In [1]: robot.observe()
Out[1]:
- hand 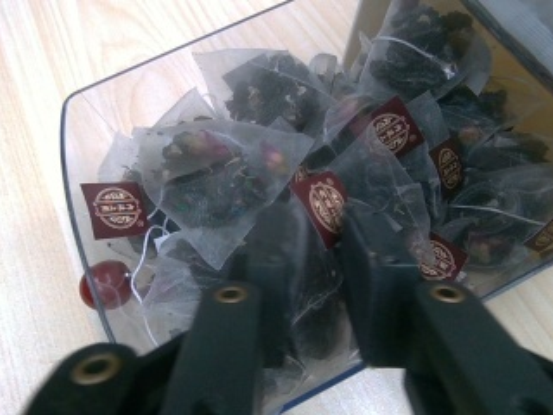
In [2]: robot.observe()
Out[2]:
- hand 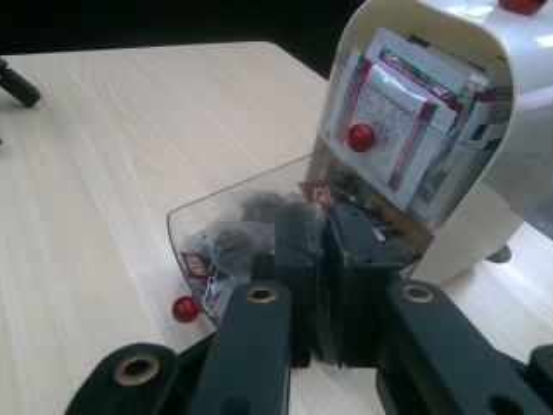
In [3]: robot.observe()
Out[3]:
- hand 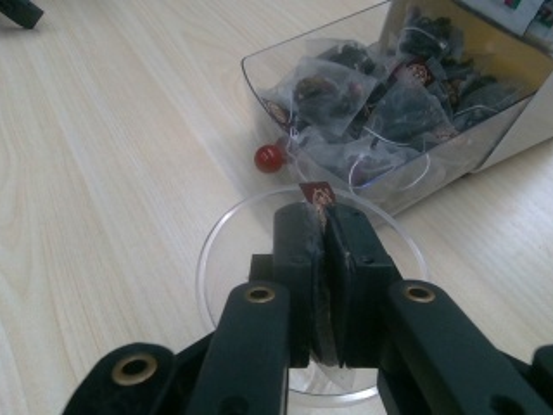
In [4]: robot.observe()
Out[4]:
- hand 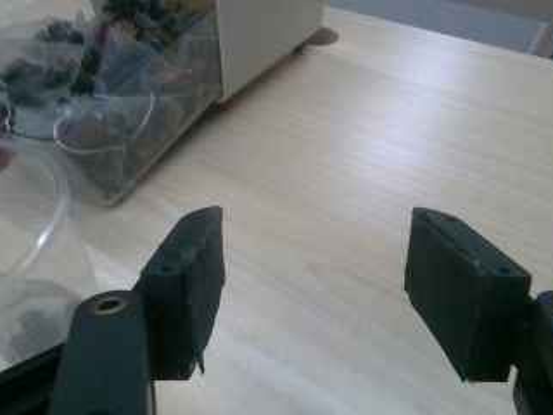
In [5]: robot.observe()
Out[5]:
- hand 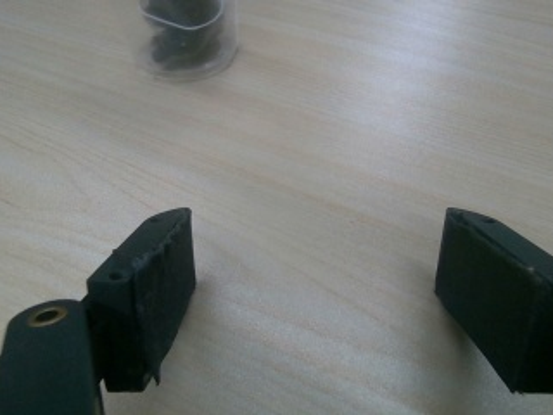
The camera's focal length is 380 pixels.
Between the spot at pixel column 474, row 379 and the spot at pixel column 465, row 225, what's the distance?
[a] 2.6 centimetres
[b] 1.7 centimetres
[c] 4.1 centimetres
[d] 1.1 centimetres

c

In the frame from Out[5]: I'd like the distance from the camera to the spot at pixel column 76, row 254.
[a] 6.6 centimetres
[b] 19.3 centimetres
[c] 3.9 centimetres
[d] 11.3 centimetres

d

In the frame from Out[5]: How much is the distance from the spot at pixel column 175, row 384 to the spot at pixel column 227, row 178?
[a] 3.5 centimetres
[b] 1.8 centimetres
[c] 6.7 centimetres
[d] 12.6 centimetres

c

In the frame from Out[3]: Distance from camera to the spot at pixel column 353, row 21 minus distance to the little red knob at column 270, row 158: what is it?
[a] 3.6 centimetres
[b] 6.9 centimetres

a

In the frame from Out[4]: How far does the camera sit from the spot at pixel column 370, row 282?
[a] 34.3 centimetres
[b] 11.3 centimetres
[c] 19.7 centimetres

c

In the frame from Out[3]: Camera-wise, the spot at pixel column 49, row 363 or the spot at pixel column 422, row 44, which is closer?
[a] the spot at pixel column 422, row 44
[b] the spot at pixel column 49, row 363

b

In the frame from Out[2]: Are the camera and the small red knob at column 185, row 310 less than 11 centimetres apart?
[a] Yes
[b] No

b

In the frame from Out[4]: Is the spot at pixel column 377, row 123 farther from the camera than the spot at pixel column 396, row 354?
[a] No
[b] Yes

b

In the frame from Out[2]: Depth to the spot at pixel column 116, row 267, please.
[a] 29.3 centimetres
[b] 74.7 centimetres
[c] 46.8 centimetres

a

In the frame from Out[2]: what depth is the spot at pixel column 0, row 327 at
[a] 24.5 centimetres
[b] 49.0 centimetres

a

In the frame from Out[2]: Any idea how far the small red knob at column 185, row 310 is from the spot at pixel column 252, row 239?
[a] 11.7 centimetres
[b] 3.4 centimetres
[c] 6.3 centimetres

c

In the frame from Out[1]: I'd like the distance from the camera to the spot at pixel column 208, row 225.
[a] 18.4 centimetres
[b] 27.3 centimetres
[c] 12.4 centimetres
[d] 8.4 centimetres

c

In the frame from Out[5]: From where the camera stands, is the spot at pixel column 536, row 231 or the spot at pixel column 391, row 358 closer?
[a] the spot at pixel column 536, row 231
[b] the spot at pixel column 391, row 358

b

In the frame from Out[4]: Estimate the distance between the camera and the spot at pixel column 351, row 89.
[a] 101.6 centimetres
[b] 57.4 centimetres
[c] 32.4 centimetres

c

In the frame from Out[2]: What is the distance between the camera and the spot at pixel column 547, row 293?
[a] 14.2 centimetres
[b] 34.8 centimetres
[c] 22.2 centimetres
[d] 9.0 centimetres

b

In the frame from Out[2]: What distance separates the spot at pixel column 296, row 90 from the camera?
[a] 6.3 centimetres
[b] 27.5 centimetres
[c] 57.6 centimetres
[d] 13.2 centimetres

c

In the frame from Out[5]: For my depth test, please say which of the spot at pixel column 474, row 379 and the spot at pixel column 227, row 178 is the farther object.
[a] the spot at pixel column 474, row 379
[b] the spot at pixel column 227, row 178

b

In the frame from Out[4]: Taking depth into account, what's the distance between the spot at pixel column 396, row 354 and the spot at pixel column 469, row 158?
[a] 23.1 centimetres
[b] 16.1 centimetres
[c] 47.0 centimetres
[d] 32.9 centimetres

b

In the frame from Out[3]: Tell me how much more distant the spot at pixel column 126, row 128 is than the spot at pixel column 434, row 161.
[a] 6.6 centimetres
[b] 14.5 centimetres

a

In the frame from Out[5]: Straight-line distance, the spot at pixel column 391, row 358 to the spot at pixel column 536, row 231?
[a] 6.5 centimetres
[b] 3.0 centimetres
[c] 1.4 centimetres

a

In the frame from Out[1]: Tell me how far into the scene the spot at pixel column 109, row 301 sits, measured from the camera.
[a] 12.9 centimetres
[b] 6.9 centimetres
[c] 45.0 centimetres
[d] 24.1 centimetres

a

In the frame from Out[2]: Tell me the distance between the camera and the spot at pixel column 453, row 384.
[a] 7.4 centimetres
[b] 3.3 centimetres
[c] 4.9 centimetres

c

